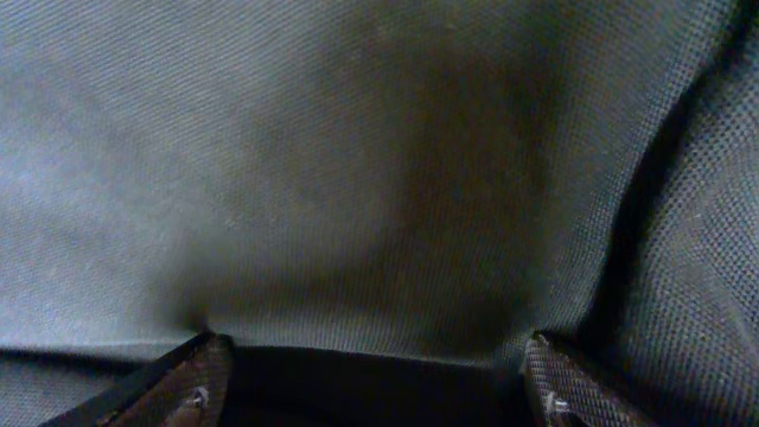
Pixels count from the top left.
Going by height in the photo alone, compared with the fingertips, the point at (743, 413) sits lower.
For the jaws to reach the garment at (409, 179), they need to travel 0.008 metres to the right, 0.042 metres up and 0.009 metres forward.
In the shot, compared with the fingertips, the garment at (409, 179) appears higher.
